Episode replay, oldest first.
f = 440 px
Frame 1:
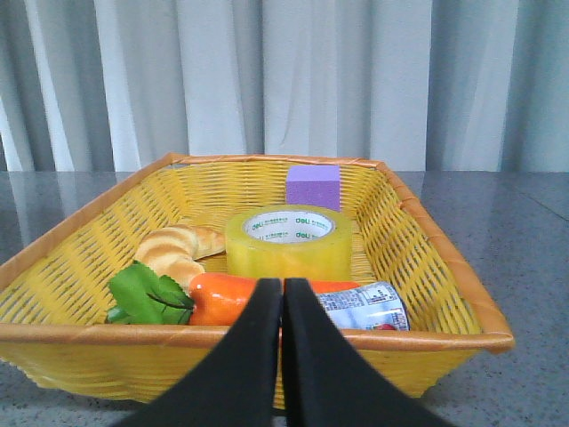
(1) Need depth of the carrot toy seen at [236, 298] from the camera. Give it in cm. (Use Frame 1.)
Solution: Roughly 27.3cm.
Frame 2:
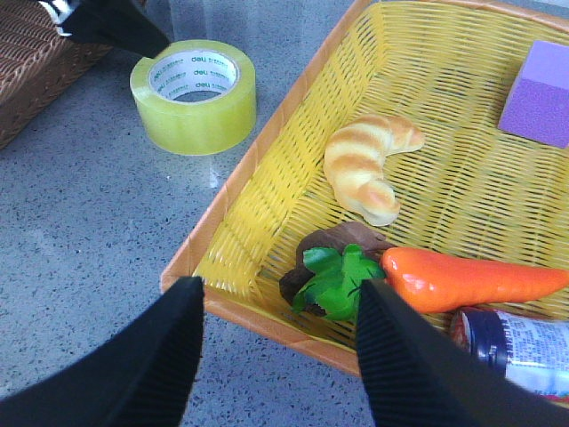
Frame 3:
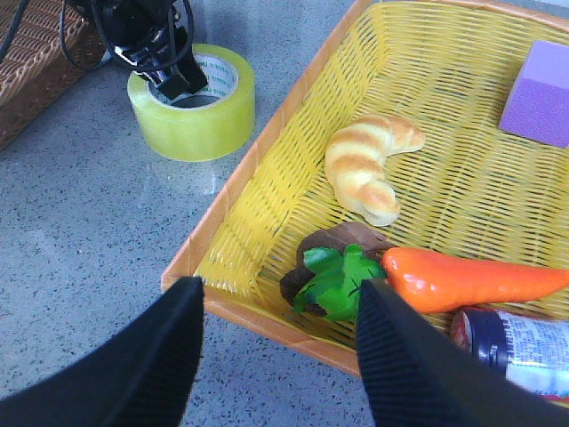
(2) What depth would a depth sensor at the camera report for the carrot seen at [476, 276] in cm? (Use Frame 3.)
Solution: Roughly 27.6cm.
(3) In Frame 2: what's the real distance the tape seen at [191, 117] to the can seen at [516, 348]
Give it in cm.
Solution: Roughly 28.3cm.
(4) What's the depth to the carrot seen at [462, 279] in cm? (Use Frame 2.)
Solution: Roughly 27.2cm.
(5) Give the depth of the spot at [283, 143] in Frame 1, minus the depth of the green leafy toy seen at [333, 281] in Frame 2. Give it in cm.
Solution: 45.2cm.
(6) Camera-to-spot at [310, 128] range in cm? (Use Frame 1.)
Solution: Roughly 68.9cm.
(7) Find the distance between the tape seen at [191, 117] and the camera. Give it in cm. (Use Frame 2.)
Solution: Roughly 36.7cm.
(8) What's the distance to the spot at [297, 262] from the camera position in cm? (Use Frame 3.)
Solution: Roughly 29.1cm.
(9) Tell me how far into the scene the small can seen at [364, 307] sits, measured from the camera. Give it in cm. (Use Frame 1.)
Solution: Roughly 26.3cm.
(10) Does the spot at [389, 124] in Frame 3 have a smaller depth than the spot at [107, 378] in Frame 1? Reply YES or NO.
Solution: NO.
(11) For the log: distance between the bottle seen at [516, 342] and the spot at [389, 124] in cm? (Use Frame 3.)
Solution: Roughly 19.5cm.
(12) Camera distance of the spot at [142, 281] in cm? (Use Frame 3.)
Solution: Roughly 32.2cm.
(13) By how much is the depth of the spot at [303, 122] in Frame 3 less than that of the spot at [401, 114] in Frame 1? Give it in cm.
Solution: 34.2cm.
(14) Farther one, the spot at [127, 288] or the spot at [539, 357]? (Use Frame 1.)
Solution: The spot at [539, 357].
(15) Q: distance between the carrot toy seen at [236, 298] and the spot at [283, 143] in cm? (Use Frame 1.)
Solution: Roughly 45.4cm.
